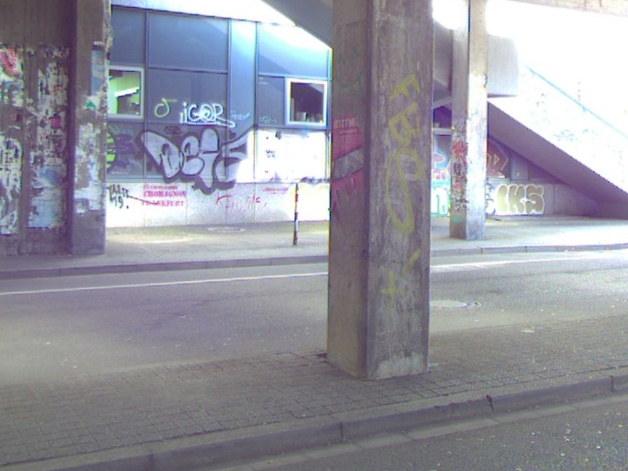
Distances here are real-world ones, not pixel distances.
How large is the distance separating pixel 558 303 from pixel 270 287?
312cm

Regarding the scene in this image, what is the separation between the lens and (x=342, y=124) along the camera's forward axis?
538 cm

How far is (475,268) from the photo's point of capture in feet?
37.2

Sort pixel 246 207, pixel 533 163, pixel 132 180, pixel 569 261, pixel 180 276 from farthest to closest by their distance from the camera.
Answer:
pixel 533 163 → pixel 246 207 → pixel 132 180 → pixel 569 261 → pixel 180 276

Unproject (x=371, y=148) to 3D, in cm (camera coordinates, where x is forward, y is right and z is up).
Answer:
(521, 36, 52)

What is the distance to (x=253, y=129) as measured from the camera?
17.7 m

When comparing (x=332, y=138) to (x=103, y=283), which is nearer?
(x=332, y=138)

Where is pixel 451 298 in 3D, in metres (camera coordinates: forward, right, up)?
(8.79, 1.43, -0.62)

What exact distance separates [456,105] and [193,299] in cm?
844

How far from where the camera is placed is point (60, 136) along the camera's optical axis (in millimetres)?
12496

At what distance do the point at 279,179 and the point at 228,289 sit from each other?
28.5ft

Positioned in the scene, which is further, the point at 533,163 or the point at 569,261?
the point at 533,163

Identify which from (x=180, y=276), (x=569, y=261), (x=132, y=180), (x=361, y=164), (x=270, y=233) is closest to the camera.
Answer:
(x=361, y=164)

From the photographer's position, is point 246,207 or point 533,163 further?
point 533,163

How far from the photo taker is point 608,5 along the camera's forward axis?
17.2 meters

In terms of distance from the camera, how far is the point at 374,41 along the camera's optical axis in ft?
16.9

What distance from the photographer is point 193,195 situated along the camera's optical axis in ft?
56.4

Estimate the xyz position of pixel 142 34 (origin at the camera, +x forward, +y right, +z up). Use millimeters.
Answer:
(16362, -3282, 3730)

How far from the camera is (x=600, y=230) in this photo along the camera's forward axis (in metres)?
17.0

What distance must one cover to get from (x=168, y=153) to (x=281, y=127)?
2532mm

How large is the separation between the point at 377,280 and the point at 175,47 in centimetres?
1247

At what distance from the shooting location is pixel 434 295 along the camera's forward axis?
8963mm

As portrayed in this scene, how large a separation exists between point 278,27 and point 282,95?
4.53 feet
